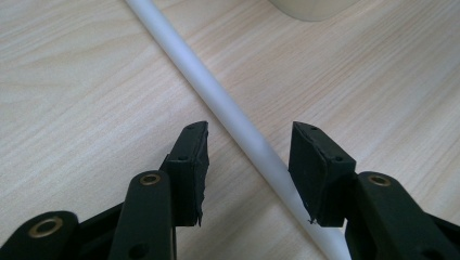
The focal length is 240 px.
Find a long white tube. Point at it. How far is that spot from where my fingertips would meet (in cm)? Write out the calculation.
Where the fingertips would meet: at (250, 145), depth ≈ 11.4 cm
Long white tube: at (328, 236), depth ≈ 9.3 cm
Ahead = object depth - fingertip depth = 9.3 - 11.4 = -2.1 cm
Right of the fingertips ≈ 3.0 cm
Down from the fingertips ≈ 3.5 cm
Straight-line distance = √(ahead² + right² + down²) = √((-2.1)² + 3.0² + 3.5²) = 5.1 cm
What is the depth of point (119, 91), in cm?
12.6
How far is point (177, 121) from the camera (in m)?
0.123
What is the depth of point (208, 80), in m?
0.126
